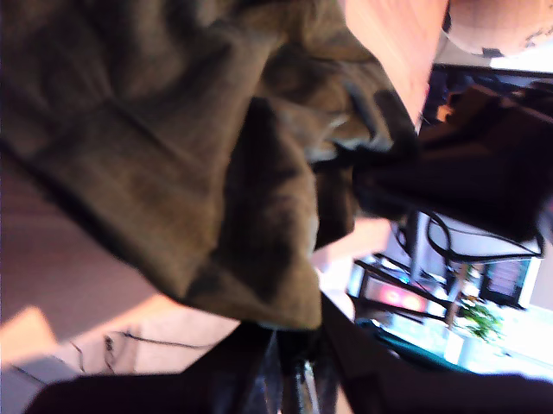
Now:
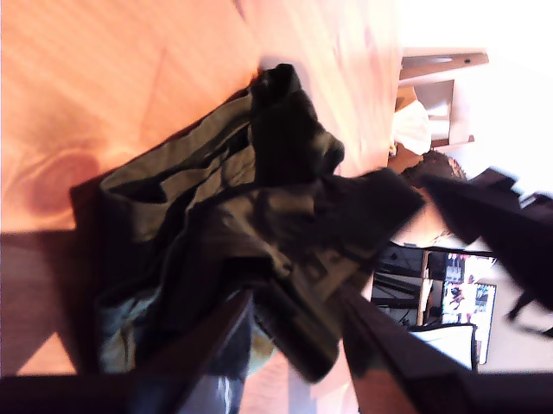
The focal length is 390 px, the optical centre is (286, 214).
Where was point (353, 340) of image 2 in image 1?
on the gripper
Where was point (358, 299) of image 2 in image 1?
on the gripper
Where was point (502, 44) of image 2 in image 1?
out of view
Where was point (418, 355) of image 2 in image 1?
on the gripper
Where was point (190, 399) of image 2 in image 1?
on the gripper
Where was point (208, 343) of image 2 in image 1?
on the gripper
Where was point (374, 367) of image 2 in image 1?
on the gripper
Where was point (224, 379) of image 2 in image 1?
on the gripper
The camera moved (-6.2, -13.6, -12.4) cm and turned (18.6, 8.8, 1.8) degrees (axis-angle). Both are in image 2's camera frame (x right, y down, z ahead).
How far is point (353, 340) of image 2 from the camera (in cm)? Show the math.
Match in image 1: it moves with the camera, so can't triangulate
Depth by eye ≈ 11.0 cm
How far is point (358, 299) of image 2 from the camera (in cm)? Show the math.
Match in image 1: it moves with the camera, so can't triangulate
Depth by eye ≈ 11.6 cm
